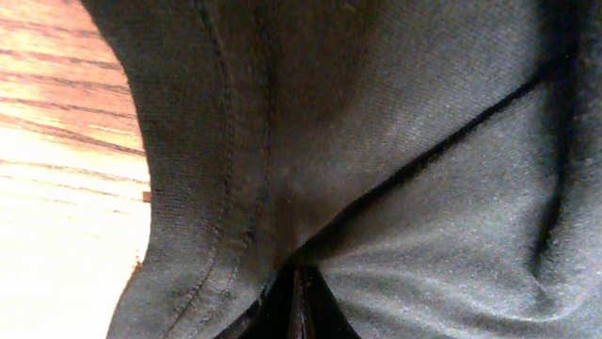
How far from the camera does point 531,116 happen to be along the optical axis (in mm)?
79

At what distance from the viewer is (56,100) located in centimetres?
6.5

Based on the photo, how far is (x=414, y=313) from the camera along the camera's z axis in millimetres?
119

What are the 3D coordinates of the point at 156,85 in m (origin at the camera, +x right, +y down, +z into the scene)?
(-0.032, -0.019, 0.067)

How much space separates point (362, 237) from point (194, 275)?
5.6 centimetres

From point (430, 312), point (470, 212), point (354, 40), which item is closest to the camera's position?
point (354, 40)

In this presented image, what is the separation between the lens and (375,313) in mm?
118

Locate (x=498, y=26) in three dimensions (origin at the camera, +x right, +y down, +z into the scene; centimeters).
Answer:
(4.4, -3.2, 6.7)

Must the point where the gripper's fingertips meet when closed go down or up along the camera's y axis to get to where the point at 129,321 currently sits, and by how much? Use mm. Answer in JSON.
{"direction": "down", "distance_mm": 23}

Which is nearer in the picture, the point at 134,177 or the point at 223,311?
the point at 134,177

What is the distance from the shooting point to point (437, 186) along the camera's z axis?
0.286 ft

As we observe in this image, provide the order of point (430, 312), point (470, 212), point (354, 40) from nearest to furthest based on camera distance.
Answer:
point (354, 40), point (470, 212), point (430, 312)

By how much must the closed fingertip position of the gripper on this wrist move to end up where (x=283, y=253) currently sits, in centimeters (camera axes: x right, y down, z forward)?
(-0.5, -0.8, 0.1)

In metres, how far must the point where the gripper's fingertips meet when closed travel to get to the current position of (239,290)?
0.022

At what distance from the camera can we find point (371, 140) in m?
0.079

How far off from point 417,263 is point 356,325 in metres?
0.041

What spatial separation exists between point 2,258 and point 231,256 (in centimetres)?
7.4

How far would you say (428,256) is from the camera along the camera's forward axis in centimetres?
10.0

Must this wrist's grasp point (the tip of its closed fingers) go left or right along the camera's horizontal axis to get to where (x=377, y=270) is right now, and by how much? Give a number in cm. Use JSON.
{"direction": "right", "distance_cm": 2.6}

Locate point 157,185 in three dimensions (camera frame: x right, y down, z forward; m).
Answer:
(-0.039, 0.004, 0.081)

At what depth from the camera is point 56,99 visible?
0.212ft

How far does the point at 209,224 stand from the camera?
8.8cm

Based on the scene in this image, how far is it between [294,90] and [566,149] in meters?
0.076

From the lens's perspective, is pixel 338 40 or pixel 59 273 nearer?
pixel 338 40

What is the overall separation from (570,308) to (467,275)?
0.161ft

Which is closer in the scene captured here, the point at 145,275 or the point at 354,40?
the point at 354,40

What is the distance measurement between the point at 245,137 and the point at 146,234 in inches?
1.77
